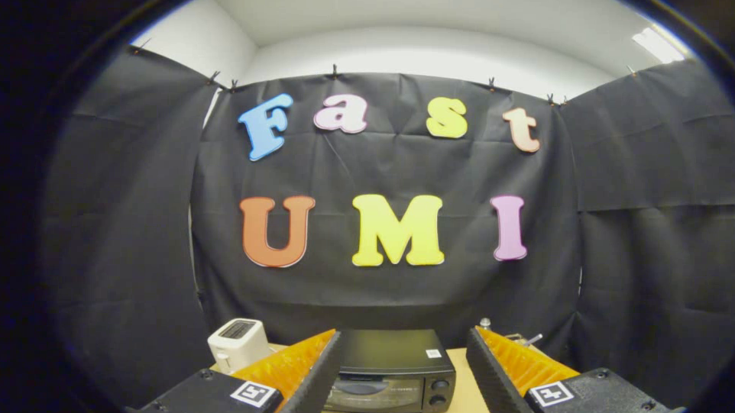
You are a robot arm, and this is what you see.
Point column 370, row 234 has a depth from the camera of 940 millimetres.
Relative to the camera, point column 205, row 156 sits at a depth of 1051 millimetres.
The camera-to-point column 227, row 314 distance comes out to 872 millimetres.
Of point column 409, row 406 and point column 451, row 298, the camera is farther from point column 451, row 298.
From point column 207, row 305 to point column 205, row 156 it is 806 millimetres.
